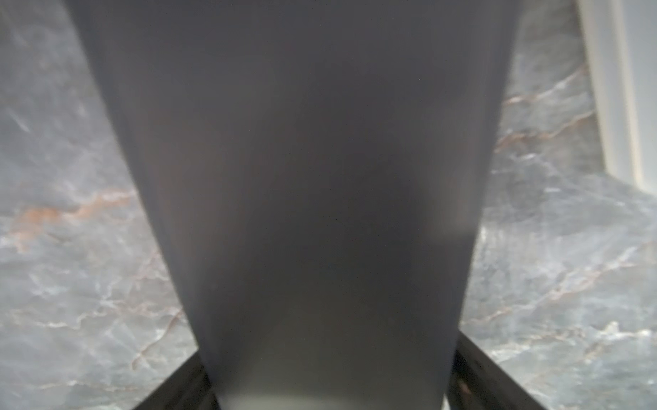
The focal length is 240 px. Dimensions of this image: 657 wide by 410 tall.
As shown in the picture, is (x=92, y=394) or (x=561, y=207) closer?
(x=561, y=207)

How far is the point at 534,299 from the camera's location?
0.088 metres

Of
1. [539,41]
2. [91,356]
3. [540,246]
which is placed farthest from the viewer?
[91,356]

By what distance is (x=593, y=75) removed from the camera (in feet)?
0.196

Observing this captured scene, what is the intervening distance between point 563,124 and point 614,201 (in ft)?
0.106

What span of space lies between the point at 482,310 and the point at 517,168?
5.3 cm

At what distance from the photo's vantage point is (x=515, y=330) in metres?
0.094

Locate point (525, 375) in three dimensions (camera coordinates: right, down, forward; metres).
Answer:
(0.087, 0.071, 0.104)

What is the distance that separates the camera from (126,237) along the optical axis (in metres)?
0.087

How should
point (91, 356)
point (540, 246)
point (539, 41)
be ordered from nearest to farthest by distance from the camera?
point (539, 41)
point (540, 246)
point (91, 356)

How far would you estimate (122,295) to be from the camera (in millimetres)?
97

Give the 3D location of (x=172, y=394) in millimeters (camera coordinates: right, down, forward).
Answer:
(-42, 48, 66)

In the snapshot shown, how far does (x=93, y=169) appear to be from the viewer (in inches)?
3.04

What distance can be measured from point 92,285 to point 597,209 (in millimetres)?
180

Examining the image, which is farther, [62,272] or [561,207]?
[62,272]

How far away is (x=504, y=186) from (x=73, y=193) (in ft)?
0.452

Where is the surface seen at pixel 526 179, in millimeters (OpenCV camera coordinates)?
(60, -7, 71)

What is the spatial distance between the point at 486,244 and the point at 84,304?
0.513 ft

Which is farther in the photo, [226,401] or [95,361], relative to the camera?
[95,361]

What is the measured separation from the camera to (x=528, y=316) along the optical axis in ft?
0.300

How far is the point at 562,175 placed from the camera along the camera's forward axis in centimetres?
7.0

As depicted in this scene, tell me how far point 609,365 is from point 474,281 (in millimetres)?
78

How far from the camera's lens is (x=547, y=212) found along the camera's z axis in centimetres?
7.5
